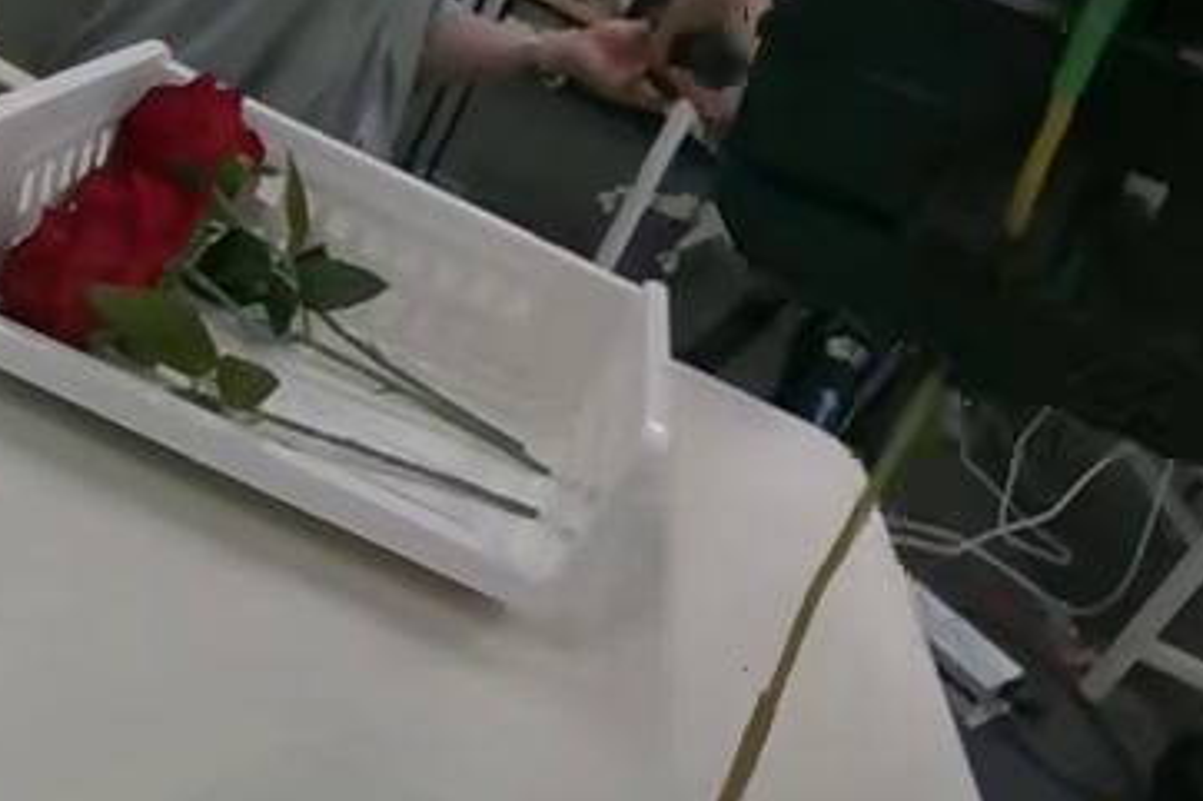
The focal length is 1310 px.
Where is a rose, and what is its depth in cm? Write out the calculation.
Location: (108, 227)
Opposite edges: (58, 207), (134, 286)
Span in the image = √((134 - 58)² + (286 - 207)²) = 110 px
Actual span ≈ 5.3 cm
Depth = focal length × actual span / span in the image = 1310 × 5.3 / 110 = 63.1 cm
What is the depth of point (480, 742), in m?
0.572
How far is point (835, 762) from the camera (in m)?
0.682
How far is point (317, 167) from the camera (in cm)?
82.8
